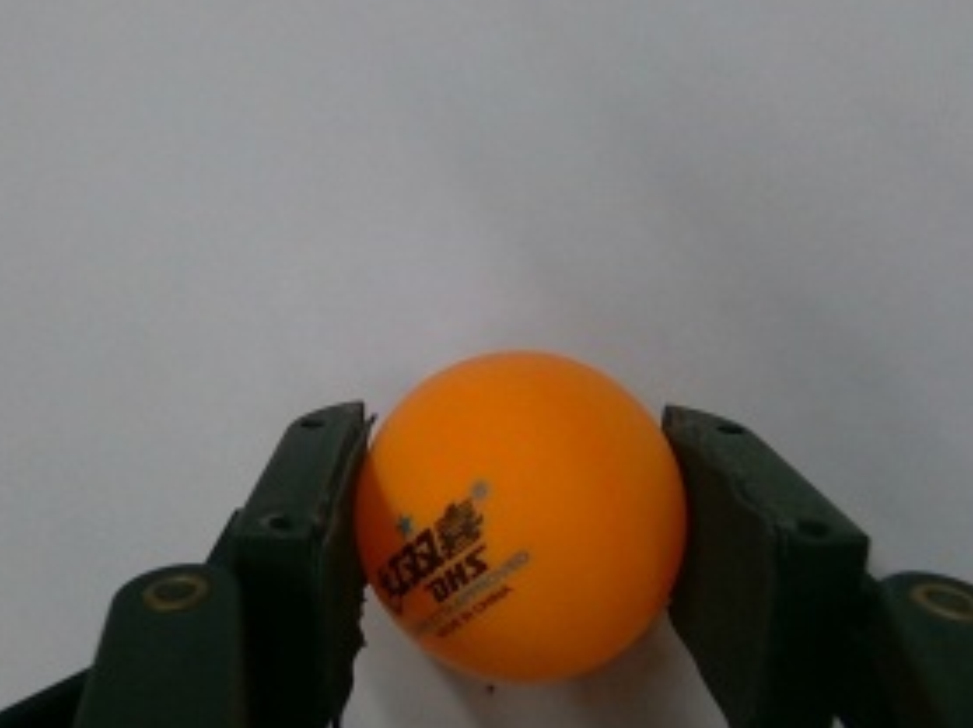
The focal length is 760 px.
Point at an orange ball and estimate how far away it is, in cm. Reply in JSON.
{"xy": [523, 491], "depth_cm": 6.8}
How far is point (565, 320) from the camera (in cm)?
12.9
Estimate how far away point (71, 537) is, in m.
0.129
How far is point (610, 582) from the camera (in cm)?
7.0
